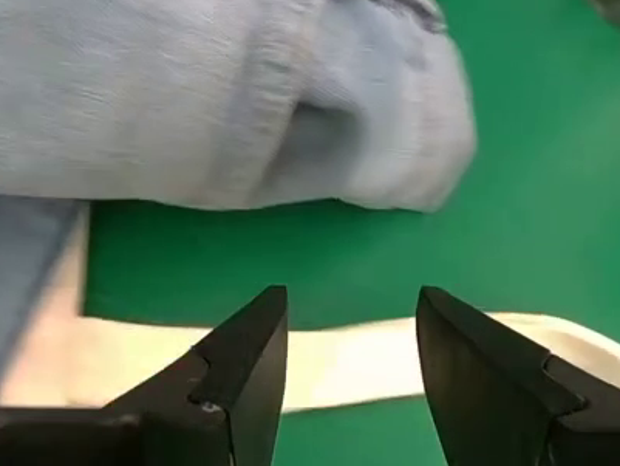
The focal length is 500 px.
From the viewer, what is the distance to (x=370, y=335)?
183mm

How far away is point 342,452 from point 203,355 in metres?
0.11

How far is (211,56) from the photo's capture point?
124 mm

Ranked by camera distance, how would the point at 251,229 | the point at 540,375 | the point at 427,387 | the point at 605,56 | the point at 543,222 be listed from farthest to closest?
the point at 605,56
the point at 543,222
the point at 251,229
the point at 427,387
the point at 540,375

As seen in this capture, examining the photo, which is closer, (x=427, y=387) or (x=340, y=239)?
(x=427, y=387)

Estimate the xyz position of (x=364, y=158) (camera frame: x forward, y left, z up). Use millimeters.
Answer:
(170, -18, 25)

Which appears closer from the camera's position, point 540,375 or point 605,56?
point 540,375

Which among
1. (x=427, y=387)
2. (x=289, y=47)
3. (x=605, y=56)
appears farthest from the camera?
(x=605, y=56)

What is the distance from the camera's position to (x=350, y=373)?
6.84 inches

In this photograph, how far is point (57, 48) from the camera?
0.357 feet

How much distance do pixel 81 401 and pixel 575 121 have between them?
1.034 feet

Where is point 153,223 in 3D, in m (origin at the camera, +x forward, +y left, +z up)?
(0.188, 0.059, 0.004)

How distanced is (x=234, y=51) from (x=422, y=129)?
85 mm

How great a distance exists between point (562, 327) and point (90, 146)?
17.9 cm

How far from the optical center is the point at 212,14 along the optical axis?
122mm

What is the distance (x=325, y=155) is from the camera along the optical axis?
0.17 m

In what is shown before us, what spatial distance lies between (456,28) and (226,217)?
0.746 ft

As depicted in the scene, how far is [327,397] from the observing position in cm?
16.7

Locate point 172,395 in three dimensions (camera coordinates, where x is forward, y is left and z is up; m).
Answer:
(0.060, 0.017, -0.020)

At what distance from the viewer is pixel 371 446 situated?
0.563ft

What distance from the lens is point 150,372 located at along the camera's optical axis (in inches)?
5.98

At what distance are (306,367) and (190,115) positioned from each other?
0.09 metres

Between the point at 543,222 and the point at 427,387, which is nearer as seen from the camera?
the point at 427,387
